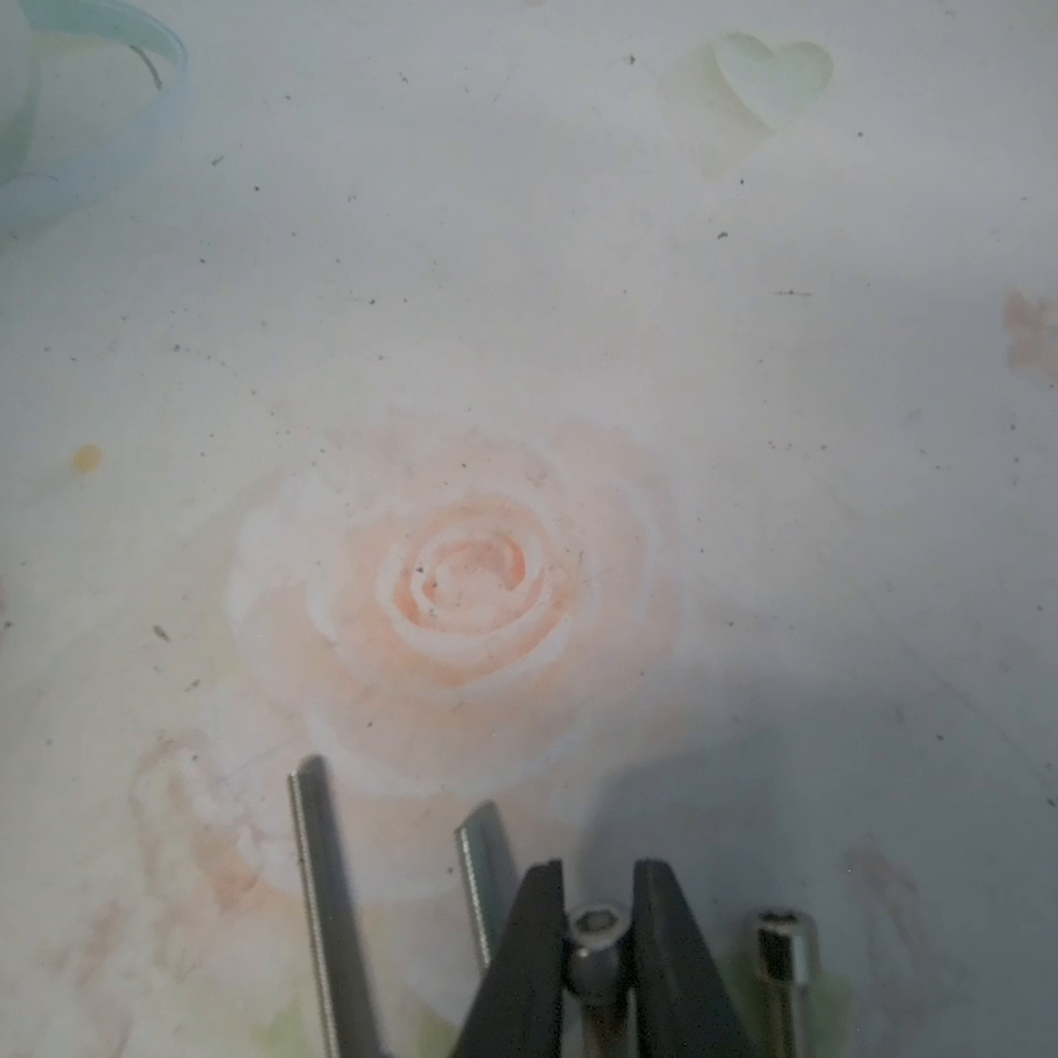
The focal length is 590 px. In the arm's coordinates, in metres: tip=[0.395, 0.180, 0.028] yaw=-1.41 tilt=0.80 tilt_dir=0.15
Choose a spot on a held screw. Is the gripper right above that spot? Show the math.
Held screw: pixel (595, 944)
Going straight down, the gripper lands at: (587, 887)
Error right in the picture ~ 0.001 m
Error up in the picture ~ -0.005 m
Picture right, in the arm's axes = (cos(yaw), sin(yaw)) = (cos(-1.41), sin(-1.41)) = (0.160, -0.987)
Picture up, in the arm's axes = (-sin(yaw), cos(yaw)) = (0.987, 0.160)
Move = error right * picture right + error up * picture up = 0.001 * (0.160, -0.987) + (-0.005) * (0.987, 0.160) = (-0.005, -0.002) m
Target = tip + move = (0.395, 0.180) + (-0.005, -0.002) = (0.390, 0.178) m
Length of the move = sqrt((-0.005)**2 + (-0.002)**2) = 0.005 m
Lined up (within 0.02 m)? 0.005 < 0.02, so yes
